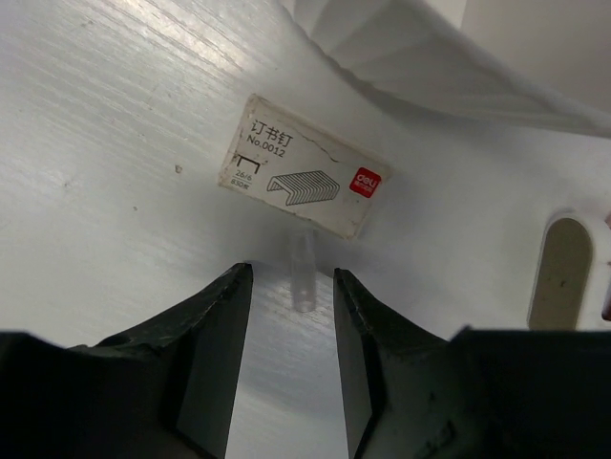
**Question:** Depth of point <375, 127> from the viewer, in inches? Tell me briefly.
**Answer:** I'd say 5.3 in.

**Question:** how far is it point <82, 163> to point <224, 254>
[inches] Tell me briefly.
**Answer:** Close to 2.4 in.

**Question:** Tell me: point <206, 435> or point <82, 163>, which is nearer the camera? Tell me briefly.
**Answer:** point <206, 435>

